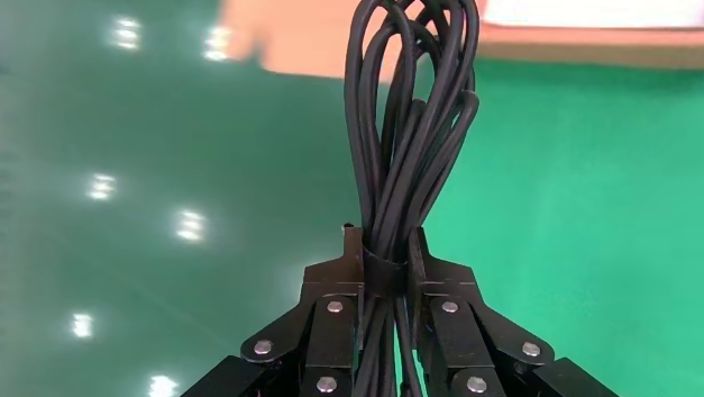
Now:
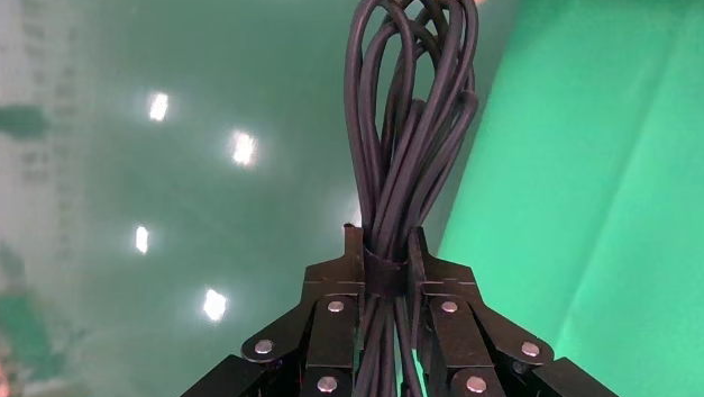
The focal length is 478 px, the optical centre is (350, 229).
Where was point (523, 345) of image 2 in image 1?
on the gripper
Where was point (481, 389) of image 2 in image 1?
on the gripper
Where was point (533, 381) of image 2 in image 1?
on the gripper
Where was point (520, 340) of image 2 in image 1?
on the gripper
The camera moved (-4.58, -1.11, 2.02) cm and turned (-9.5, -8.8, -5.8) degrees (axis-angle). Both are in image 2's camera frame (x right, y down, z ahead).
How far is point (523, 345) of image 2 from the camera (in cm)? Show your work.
Same point in image 1: it moves with the camera, so can't triangulate
Estimated depth ~ 10.8 cm
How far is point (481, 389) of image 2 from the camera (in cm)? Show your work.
Same point in image 1: it moves with the camera, so can't triangulate
Estimated depth ~ 9.2 cm
